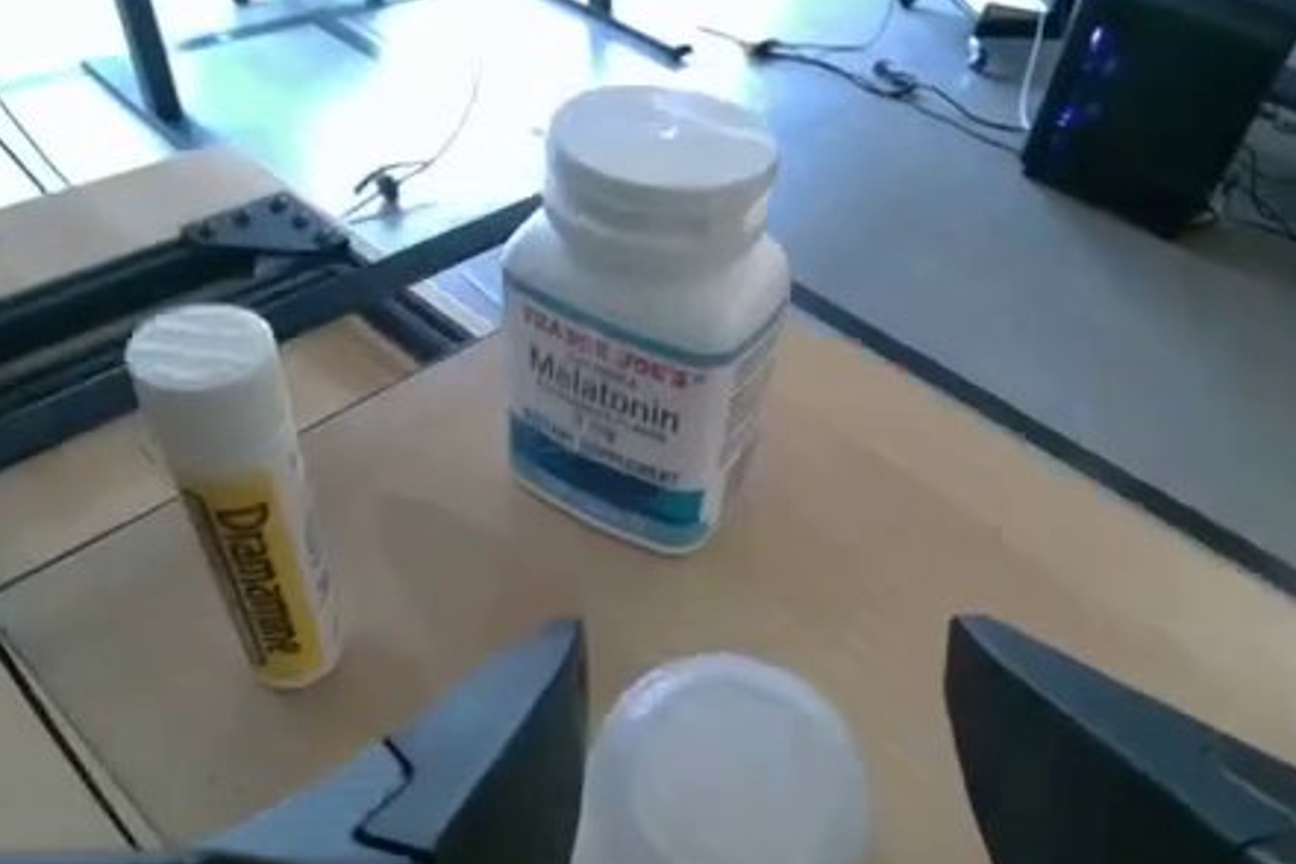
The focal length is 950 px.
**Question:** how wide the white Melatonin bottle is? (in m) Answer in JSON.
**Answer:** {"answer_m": 0.051}

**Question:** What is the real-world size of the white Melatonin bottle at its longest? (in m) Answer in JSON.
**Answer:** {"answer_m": 0.088}

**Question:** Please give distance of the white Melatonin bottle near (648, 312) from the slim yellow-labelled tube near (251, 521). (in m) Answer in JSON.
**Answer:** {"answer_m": 0.071}

